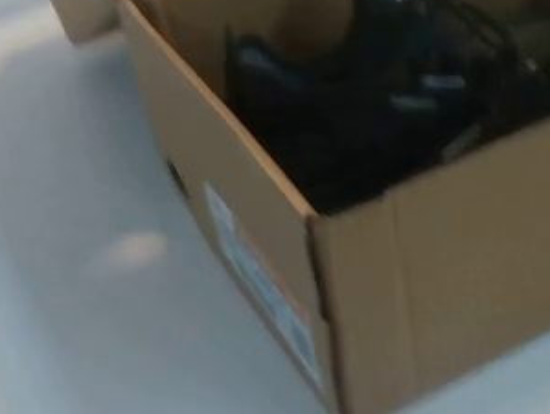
Q: Where along the depth axis is pixel (436,370), counting from the camera?
A: 502 millimeters
Q: What's the distance to pixel (240,310) from the camera position?
A: 573 millimeters
Q: What distance separates pixel (32,8) from the camera?
A: 840 millimeters
Q: Give me the depth of pixel (229,197).
A: 518 millimeters
Q: Determine whether pixel (166,368) is located at a distance greater than 960 millimeters from the camera. (Y/N)
A: N
Q: Is it more than 360 millimeters from the camera to pixel (352,87)? (Y/N)
A: Y
Q: does pixel (287,48) sit further than 400 millimeters away from the lens
(Y/N)
A: Y
Q: If you measured straight from pixel (166,368) to pixel (32,8) with a ruler, what would you get?
A: 390 millimeters
